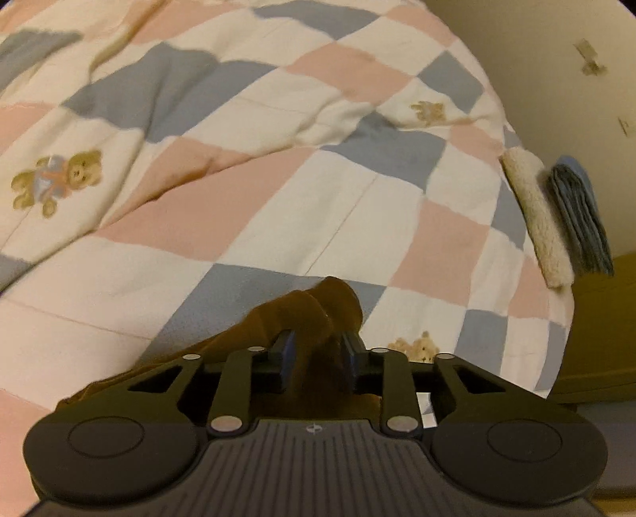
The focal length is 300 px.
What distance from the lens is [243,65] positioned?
24.7 cm

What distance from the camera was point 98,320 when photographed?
5.98 inches

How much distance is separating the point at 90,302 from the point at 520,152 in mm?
683

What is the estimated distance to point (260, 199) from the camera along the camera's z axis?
22.9 centimetres

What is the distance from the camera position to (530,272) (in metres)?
0.437

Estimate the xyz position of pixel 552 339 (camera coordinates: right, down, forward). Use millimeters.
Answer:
(442, 124, 416)

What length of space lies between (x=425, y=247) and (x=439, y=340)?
9.3 centimetres

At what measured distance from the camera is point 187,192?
0.208m

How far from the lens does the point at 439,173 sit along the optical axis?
0.348 metres

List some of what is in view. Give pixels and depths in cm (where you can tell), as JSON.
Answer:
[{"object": "pale wall", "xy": [557, 80]}, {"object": "cream fleecy folded cloth", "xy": [537, 223], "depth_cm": 46.0}]

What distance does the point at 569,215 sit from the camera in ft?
1.344

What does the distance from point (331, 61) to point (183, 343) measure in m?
0.350

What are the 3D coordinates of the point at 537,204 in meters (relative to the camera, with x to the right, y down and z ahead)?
(0.432, -0.132, 0.451)

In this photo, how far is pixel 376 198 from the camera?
0.900 feet

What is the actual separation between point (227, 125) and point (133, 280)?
150mm

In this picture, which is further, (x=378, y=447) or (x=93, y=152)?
(x=93, y=152)

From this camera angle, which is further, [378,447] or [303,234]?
[303,234]

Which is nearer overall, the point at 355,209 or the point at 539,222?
the point at 355,209
